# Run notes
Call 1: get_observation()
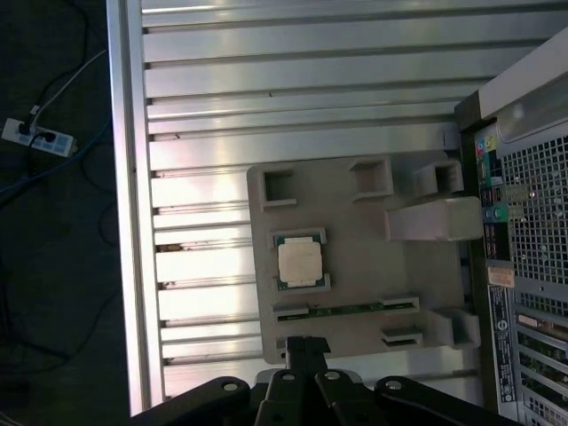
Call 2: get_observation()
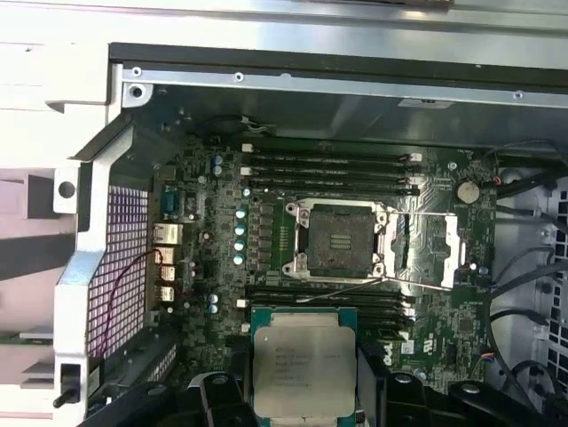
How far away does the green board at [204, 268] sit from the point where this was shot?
324 mm
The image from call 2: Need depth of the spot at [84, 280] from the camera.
173 mm
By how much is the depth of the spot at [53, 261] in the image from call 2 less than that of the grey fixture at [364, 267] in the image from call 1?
62 mm
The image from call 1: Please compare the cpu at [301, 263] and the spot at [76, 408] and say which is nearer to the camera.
The cpu at [301, 263]
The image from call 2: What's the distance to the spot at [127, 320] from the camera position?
258 mm
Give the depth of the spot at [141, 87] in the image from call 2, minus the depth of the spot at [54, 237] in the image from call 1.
-962 mm
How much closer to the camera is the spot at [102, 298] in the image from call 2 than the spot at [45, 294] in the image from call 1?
923 mm
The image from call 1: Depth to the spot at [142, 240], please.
368 mm
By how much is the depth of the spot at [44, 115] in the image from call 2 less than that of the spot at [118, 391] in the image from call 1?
793 mm
